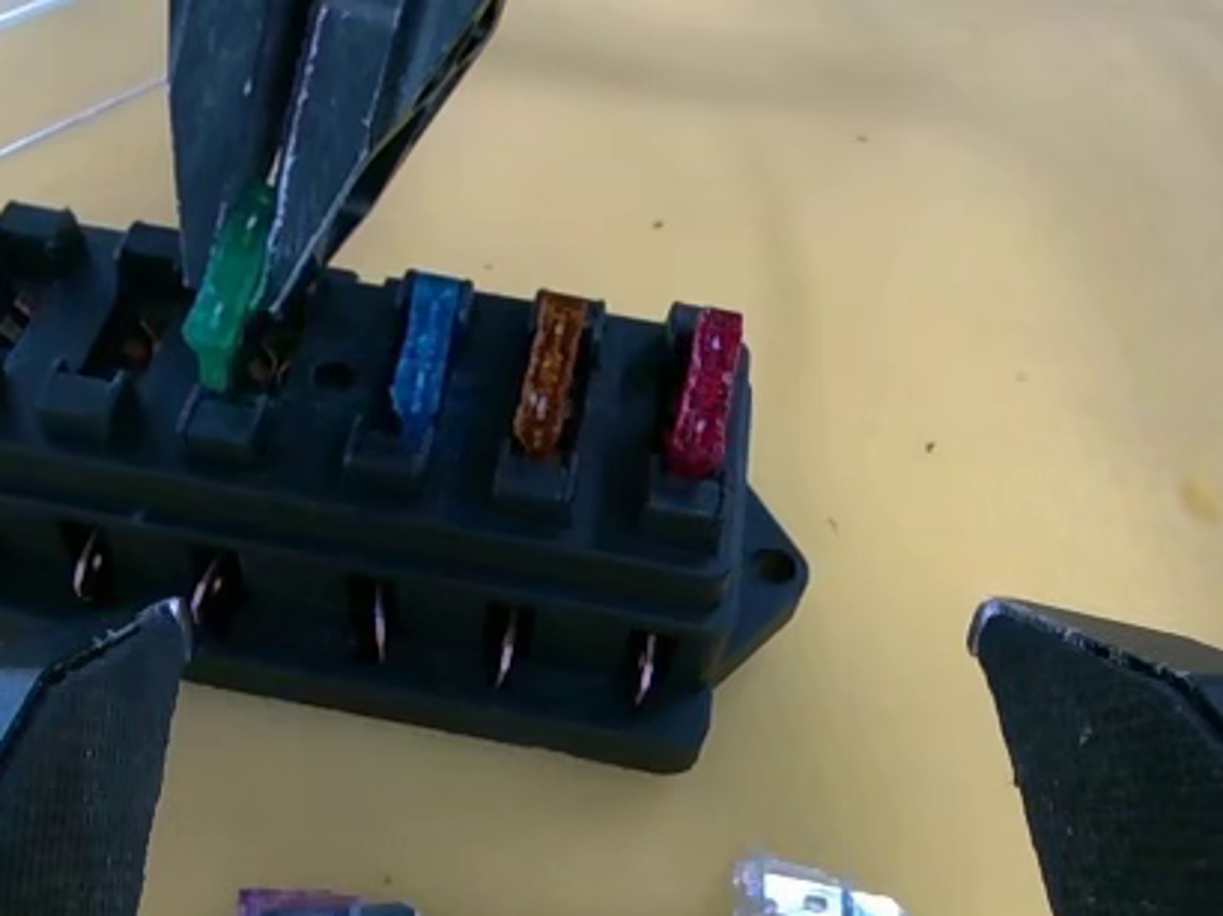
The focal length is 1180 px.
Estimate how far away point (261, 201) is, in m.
0.12
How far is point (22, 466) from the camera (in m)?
0.13
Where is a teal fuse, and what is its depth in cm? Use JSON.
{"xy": [436, 296], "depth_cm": 13.3}
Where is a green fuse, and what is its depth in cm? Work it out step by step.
Pixel: (237, 267)
Edge pixels: (200, 380), (261, 187)
Size in pixels = sqrt((261 - 200)^2 + (380 - 187)^2) = 202 px
Real size: about 2.2 cm
Depth = focal length * real size / size in pixels = 1180 * 2.2 / 202 = 12.9 cm
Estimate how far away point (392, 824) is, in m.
0.14
